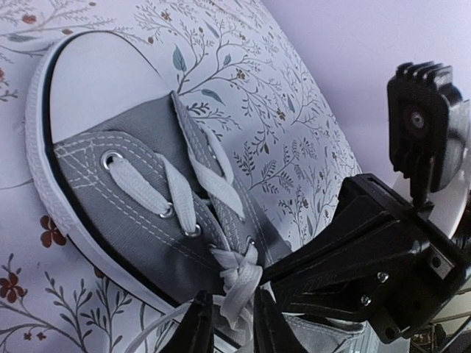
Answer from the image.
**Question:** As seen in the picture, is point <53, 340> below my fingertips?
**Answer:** yes

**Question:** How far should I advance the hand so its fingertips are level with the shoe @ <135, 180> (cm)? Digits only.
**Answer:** 2

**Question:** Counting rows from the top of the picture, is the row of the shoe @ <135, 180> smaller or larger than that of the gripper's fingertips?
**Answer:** smaller

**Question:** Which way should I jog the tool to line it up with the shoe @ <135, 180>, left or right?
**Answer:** left

